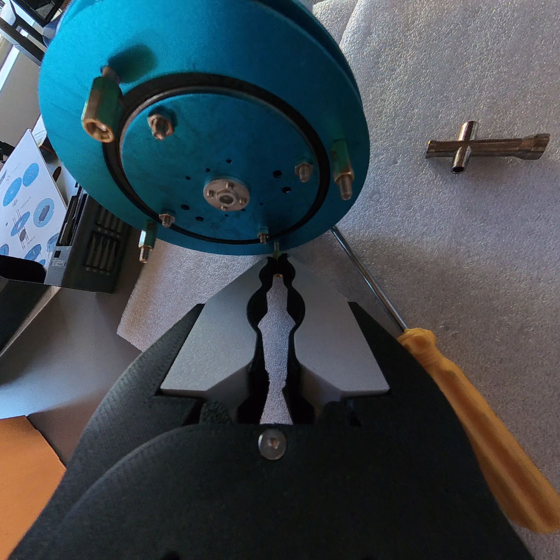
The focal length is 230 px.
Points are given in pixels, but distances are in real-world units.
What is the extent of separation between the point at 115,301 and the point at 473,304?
0.871 feet

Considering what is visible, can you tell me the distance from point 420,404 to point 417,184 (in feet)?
0.379

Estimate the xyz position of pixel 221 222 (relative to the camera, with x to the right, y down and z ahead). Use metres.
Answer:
(-0.029, -0.029, 0.118)

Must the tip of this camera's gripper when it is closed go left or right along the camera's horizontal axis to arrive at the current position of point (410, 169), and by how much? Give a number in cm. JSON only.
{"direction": "right", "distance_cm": 7.4}

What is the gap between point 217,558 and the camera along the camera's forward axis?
3.7 cm

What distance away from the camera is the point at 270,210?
0.111 meters

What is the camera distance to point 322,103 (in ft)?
0.239

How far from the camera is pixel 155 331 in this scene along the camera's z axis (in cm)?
18.5

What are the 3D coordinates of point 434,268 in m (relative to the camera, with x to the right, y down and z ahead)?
(0.077, -0.006, 0.117)

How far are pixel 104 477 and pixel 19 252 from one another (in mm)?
407

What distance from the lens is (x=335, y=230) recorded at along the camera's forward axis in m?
0.135

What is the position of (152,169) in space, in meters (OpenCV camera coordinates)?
(-0.049, -0.042, 0.090)

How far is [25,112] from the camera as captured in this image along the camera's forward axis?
6.765 feet

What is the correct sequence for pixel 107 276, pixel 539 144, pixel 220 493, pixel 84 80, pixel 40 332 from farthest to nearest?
pixel 40 332 > pixel 107 276 > pixel 539 144 > pixel 84 80 > pixel 220 493

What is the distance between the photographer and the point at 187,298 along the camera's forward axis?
0.179m

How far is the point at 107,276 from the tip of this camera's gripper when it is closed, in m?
0.168

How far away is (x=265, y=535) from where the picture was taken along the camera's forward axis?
0.128 feet

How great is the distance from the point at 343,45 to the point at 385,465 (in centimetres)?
24.1

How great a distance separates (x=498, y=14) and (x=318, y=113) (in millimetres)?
154

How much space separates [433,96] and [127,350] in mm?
279

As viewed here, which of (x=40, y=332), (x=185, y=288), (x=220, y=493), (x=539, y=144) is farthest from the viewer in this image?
(x=40, y=332)

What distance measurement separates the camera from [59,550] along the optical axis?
0.038m

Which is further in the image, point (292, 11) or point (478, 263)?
point (478, 263)

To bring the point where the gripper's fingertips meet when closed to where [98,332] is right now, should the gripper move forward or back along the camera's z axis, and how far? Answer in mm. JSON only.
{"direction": "forward", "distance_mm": 64}

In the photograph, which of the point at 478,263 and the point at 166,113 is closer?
the point at 166,113

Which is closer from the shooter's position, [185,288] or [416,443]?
[416,443]

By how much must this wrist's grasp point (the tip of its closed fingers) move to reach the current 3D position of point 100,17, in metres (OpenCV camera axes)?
(-0.042, -0.048, -0.097)
